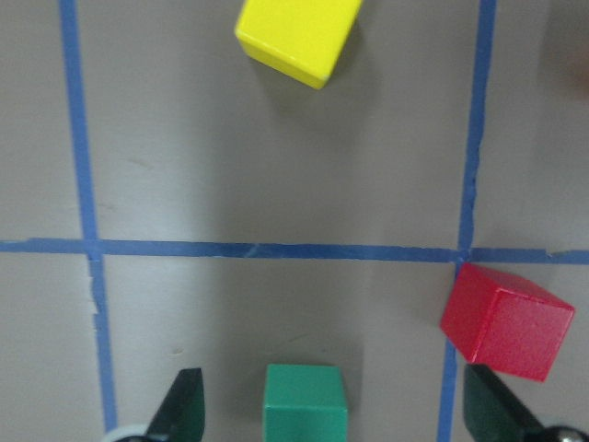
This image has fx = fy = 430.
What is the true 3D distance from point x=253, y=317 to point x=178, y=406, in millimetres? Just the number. 167
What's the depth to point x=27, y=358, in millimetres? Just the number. 292
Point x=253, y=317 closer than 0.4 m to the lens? yes
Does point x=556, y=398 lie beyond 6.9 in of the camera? yes
